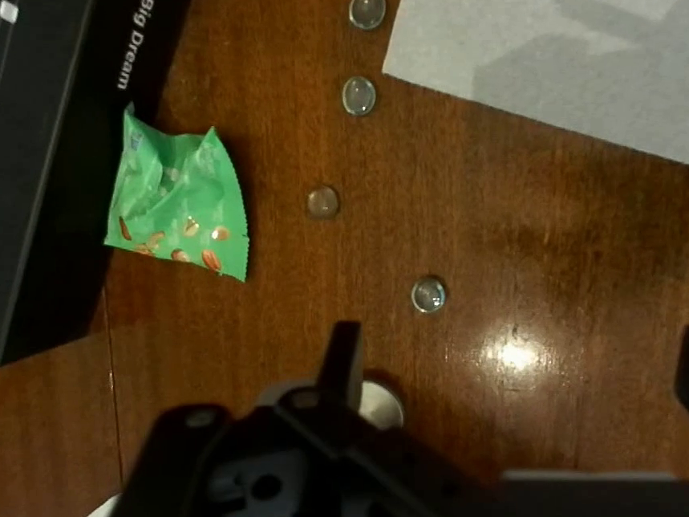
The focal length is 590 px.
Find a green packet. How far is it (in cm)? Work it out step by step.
Pixel: (181, 197)
Edge pixels: (117, 175), (245, 208)
Size in the image = √((245 − 117)² + (208 − 175)²) = 132 px
Real size ≈ 7.7 cm
Distance = focal length × real size ÷ size in the image = 590 × 7.7 ÷ 132 = 34.4 cm
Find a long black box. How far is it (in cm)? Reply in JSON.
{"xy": [2, 190], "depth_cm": 30.6}
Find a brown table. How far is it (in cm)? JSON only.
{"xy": [233, 342], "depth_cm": 36.1}
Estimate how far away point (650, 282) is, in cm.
28.7
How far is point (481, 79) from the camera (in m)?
0.292
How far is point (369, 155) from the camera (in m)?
0.316
